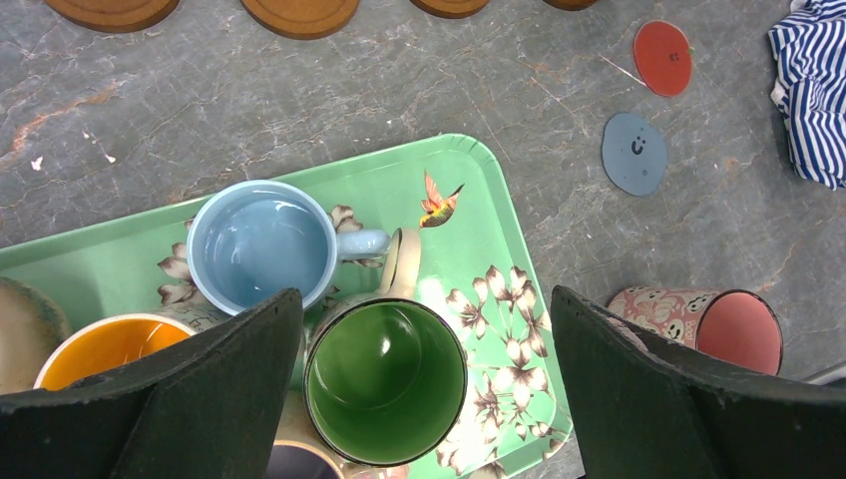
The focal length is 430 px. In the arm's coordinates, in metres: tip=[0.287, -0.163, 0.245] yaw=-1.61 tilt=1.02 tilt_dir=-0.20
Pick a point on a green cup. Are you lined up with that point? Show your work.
Green cup: at (386, 364)
Going straight down, the gripper lands at: (378, 294)
Error right in the image ≈ 0.020 m
Error up in the image ≈ -0.059 m
Image right, in the arm's axes = (cos(yaw), sin(yaw)) = (cos(-1.61), sin(-1.61)) = (-0.039, -0.999)
Image up, in the arm's axes = (-sin(yaw), cos(yaw)) = (0.999, -0.039)
Move = error right · image right + error up · image up = 0.020 · (-0.039, -0.999) + (-0.059) · (0.999, -0.039) = (-0.060, -0.018) m
Target = tip + move = (0.287, -0.163) + (-0.060, -0.018) = (0.227, -0.181) m
Distance to move = √((-0.060)² + (-0.018)²) = 0.063 m
Lined up (within 0.02 m)? 0.063 ≥ 0.02, so no
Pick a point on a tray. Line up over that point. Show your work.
Tray: at (107, 268)
Going straight down, the gripper lands at: (378, 294)
Error right in the image ≈ -0.192 m
Error up in the image ≈ 0.020 m
Image right, in the arm's axes = (cos(yaw), sin(yaw)) = (cos(-1.61), sin(-1.61)) = (-0.039, -0.999)
Image up, in the arm's axes = (-sin(yaw), cos(yaw)) = (0.999, -0.039)
Move = error right · image right + error up · image up = -0.192 · (-0.039, -0.999) + 0.020 · (0.999, -0.039) = (0.027, 0.191) m
Target = tip + move = (0.287, -0.163) + (0.027, 0.191) = (0.314, 0.028) m
Distance to move = √(0.027² + 0.191²) = 0.193 m
Lined up to begin with (within 0.02 m)? 0.193 ≥ 0.02, so no
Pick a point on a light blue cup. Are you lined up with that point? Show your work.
Light blue cup: at (265, 243)
Going straight down, the gripper lands at: (378, 294)
Error right in the image ≈ -0.079 m
Error up in the image ≈ 0.041 m
Image right, in the arm's axes = (cos(yaw), sin(yaw)) = (cos(-1.61), sin(-1.61)) = (-0.039, -0.999)
Image up, in the arm's axes = (-sin(yaw), cos(yaw)) = (0.999, -0.039)
Move = error right · image right + error up · image up = -0.079 · (-0.039, -0.999) + 0.041 · (0.999, -0.039) = (0.044, 0.077) m
Target = tip + move = (0.287, -0.163) + (0.044, 0.077) = (0.331, -0.086) m
Distance to move = √(0.044² + 0.077²) = 0.089 m
Lined up (within 0.02 m)? 0.089 ≥ 0.02, so no
